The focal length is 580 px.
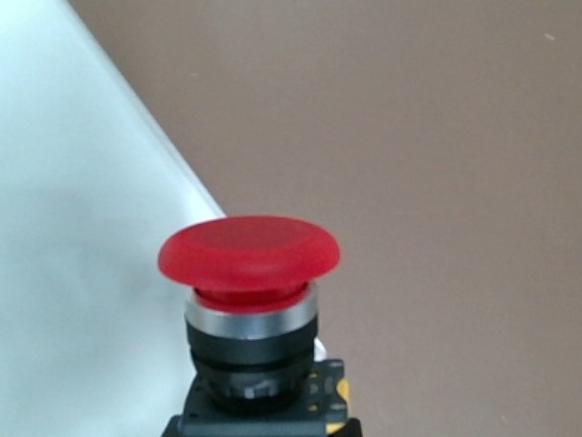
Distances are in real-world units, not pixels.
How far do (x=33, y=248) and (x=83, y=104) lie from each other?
8.8 cm

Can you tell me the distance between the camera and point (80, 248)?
12.57 inches

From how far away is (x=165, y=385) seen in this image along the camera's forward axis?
1.019 ft

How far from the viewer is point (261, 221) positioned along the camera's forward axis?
15.1 cm

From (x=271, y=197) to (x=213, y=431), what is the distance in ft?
1.052

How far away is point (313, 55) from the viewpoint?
18.17 inches

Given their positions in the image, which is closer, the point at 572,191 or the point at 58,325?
the point at 58,325

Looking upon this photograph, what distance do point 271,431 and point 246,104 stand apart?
35.2 cm

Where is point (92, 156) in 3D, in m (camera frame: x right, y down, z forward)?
(-0.113, -0.035, 0.332)

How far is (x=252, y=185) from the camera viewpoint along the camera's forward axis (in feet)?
1.446

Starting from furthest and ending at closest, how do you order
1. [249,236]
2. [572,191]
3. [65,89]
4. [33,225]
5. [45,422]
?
[572,191]
[65,89]
[33,225]
[45,422]
[249,236]

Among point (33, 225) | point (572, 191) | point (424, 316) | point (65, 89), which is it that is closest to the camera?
point (33, 225)

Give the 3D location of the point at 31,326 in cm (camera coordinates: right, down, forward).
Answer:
(-13.8, 5.8, 30.6)

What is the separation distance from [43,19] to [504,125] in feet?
1.145

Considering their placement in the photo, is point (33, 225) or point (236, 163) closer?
point (33, 225)

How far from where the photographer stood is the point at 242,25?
1.504 ft

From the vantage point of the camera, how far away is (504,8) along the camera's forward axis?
0.488 meters

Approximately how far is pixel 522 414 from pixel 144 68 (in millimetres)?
398

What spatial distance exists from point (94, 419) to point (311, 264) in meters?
0.224

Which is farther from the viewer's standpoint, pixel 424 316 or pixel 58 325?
pixel 424 316

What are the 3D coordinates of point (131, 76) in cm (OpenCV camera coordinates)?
(-12.1, -10.8, 44.2)

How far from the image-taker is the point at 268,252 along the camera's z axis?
0.420 feet

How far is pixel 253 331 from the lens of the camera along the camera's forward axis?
0.125 meters
